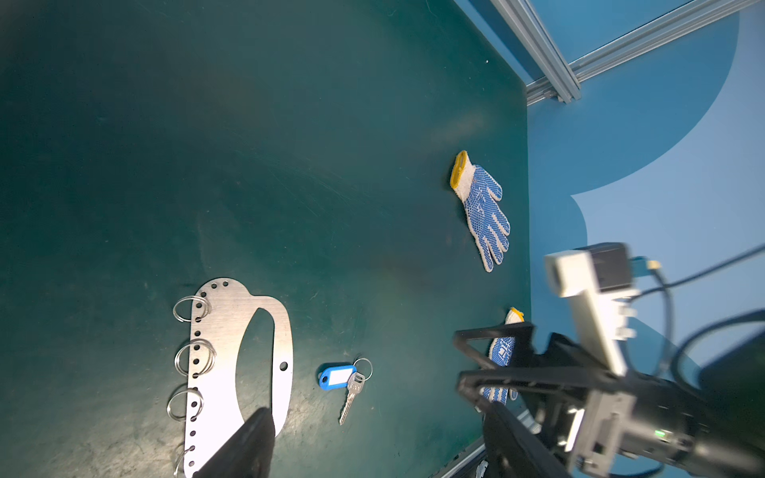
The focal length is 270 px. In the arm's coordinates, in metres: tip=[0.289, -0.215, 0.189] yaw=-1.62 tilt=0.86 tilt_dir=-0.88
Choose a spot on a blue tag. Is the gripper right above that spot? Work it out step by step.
Blue tag: at (336, 375)
Where the gripper would land: (235, 344)
Error right in the picture ≈ 0.098 m
Error up in the picture ≈ -0.043 m
Picture right, in the arm's axes = (cos(yaw), sin(yaw)) = (cos(-1.62), sin(-1.62)) = (-0.049, -0.999)
Picture up, in the arm's axes = (-sin(yaw), cos(yaw)) = (0.999, -0.049)
Move = error right × picture right + error up × picture up = 0.098 × (-0.049, -0.999) + (-0.043) × (0.999, -0.049) = (-0.048, -0.096) m
New position = tip + move = (0.289, -0.215) + (-0.048, -0.096) = (0.241, -0.311) m
Length of the move = √((-0.048)² + (-0.096)²) = 0.107 m
Lined up (within 0.02 m)? 0.107 ≥ 0.02, so no
